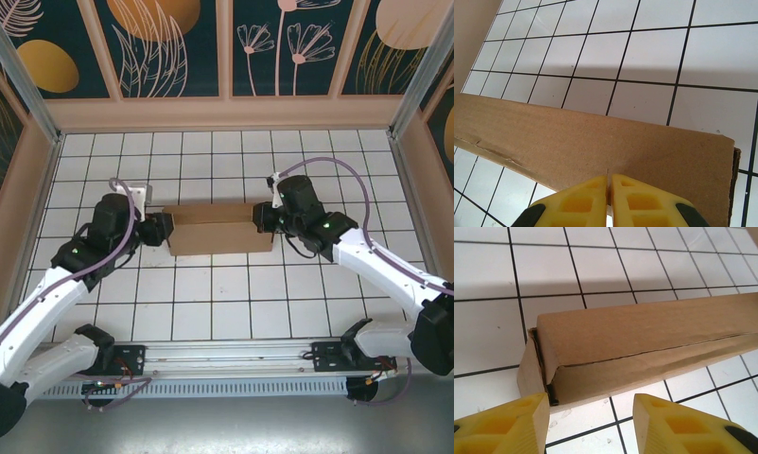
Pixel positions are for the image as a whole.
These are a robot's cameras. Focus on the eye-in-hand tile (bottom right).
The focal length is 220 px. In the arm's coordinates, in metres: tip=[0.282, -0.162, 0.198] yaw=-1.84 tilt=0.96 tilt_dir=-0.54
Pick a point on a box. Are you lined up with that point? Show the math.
Box: at (643, 335)
Spot straight below the gripper: (533, 419)
Error right in the image ≈ 0.045 m
Error up in the image ≈ 0.047 m
Image right, in the arm's axes = (cos(yaw), sin(yaw)) = (cos(-1.84), sin(-1.84)) = (-0.266, -0.964)
Image up, in the arm's axes = (-sin(yaw), cos(yaw)) = (0.964, -0.266)
Move = error right × image right + error up × image up = 0.045 × (-0.266, -0.964) + 0.047 × (0.964, -0.266) = (0.033, -0.056) m
New position = tip + move = (0.282, -0.162) + (0.033, -0.056) = (0.315, -0.218) m
Length of the move = √(0.033² + (-0.056)²) = 0.065 m
Lined up (within 0.02 m)? 0.065 ≥ 0.02, so no
